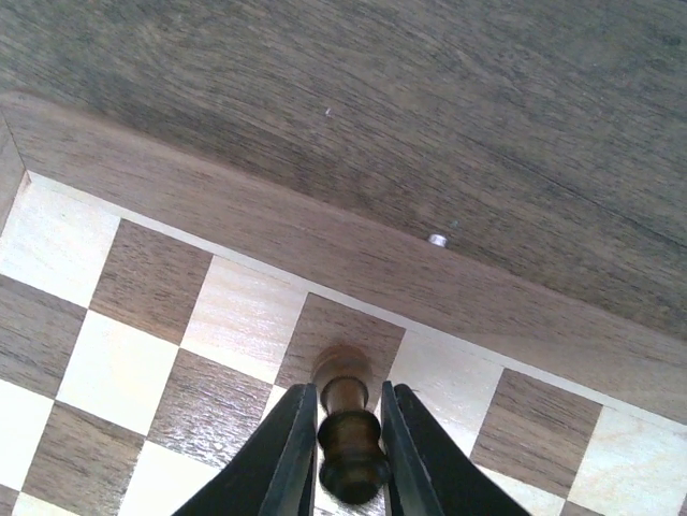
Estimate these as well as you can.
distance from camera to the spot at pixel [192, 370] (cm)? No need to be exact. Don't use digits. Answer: thirteen centimetres
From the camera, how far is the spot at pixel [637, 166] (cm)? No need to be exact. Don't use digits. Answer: fourteen centimetres
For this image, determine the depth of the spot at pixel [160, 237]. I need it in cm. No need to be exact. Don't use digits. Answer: thirteen centimetres
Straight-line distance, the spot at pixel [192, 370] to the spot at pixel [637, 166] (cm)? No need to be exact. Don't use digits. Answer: sixteen centimetres
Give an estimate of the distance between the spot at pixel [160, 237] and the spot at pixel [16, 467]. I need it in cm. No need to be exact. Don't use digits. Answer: eight centimetres
